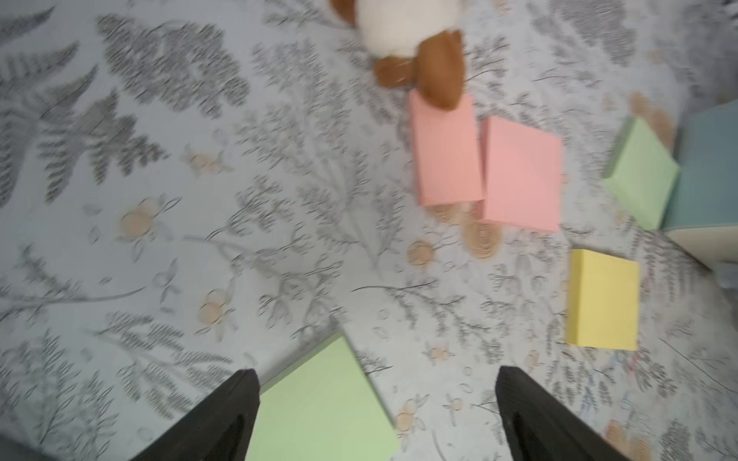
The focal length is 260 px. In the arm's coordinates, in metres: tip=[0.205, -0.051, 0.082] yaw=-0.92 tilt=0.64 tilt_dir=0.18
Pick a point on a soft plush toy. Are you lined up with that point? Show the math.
Soft plush toy: pixel (408, 32)
Spot straight below the gripper: (336, 327)
Gap right in the image ≈ 0.037 m
Gap up in the image ≈ 0.171 m
Image right, in the arm's axes = (cos(yaw), sin(yaw)) = (cos(-0.92), sin(-0.92)) = (0.606, -0.796)
Image up, in the arm's axes = (-sin(yaw), cos(yaw)) = (0.796, 0.606)
Move = gap right × image right + gap up × image up = 0.037 × (0.606, -0.796) + 0.171 × (0.796, 0.606) = (0.159, 0.074) m
Target = tip + move = (0.205, -0.051) + (0.159, 0.074) = (0.364, 0.023) m
Distance to move = √(0.159² + 0.074²) = 0.175 m
Lined up (within 0.02 m)? 0.175 ≥ 0.02, so no
